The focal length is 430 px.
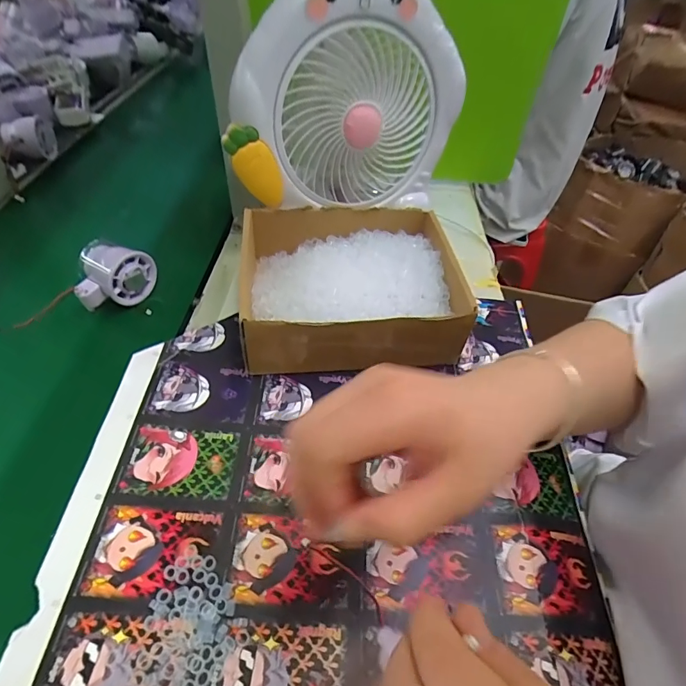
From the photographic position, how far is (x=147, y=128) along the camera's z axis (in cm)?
85.6

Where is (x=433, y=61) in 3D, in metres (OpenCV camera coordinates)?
(0.099, -0.308, 0.475)

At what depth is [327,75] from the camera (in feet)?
1.419

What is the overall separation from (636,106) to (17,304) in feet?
6.179

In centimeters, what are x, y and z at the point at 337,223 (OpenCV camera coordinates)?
(-0.6, -13.1, 47.8)

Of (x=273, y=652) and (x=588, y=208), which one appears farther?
(x=588, y=208)

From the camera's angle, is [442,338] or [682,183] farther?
[682,183]

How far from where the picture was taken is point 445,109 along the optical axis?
0.524 metres

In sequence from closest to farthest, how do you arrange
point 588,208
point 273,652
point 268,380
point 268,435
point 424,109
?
point 273,652 < point 268,435 < point 268,380 < point 424,109 < point 588,208

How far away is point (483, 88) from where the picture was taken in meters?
0.719

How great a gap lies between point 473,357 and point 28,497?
1013mm

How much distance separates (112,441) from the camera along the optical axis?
1.144ft

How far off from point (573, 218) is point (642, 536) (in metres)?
1.278

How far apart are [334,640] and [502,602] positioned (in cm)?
11.3

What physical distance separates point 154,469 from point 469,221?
1.595 feet

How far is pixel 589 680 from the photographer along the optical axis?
0.875 ft

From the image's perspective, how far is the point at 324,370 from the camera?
1.346ft

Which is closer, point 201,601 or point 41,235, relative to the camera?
point 201,601

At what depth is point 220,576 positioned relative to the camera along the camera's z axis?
0.955 ft

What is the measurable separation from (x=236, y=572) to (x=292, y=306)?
0.220 m

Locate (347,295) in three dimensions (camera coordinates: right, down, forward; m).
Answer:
(0.004, -0.044, 0.402)

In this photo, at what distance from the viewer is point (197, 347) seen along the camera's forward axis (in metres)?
0.415

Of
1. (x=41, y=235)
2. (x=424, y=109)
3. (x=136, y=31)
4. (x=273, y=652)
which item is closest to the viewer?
(x=273, y=652)
